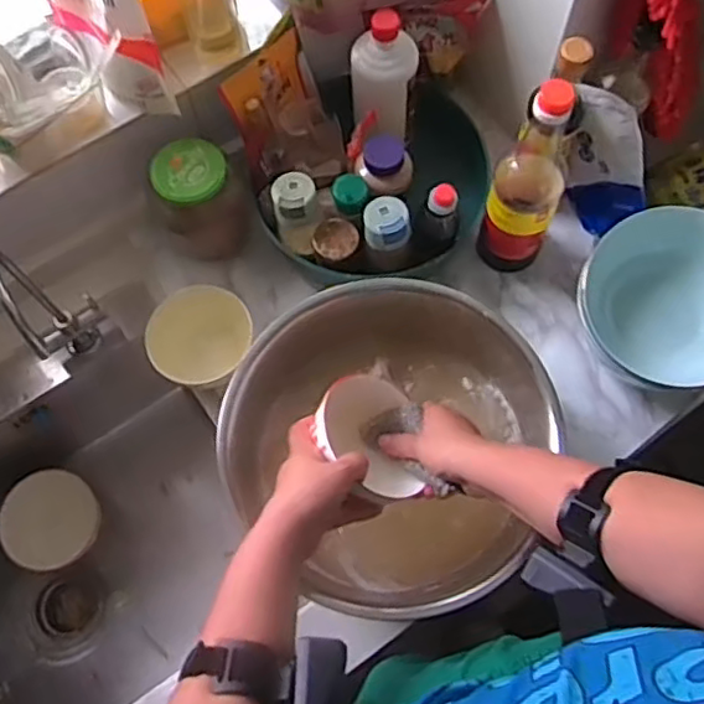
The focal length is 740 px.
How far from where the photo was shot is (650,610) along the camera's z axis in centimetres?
51.2

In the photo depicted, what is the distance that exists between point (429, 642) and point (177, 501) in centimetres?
54.7

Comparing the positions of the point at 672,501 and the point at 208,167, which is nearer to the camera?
the point at 672,501

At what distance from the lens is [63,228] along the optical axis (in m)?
0.906

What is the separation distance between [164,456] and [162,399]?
0.262ft

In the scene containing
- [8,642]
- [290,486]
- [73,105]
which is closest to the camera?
[290,486]

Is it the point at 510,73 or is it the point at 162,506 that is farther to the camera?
the point at 162,506

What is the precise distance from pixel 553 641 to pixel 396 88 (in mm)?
608

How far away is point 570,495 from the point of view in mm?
552

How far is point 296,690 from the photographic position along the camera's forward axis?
0.490 m

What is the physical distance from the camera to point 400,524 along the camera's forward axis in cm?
80.1

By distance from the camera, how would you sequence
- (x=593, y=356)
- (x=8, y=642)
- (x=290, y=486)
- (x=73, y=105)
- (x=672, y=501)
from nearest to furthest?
(x=672, y=501) → (x=290, y=486) → (x=73, y=105) → (x=593, y=356) → (x=8, y=642)

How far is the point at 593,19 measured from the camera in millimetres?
787

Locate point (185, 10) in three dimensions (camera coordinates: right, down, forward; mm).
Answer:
(-181, -372, 802)

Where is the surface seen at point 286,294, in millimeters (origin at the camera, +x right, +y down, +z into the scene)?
(-81, -72, 922)

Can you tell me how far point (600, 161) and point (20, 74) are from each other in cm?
64.5

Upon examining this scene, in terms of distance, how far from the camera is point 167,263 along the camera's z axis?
935 mm

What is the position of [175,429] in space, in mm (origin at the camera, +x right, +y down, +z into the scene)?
(-247, 108, 1032)

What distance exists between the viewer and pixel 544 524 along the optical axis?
576mm

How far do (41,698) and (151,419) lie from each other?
1.237 ft

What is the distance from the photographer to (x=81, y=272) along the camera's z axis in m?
0.915

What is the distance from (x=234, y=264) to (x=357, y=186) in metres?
0.198
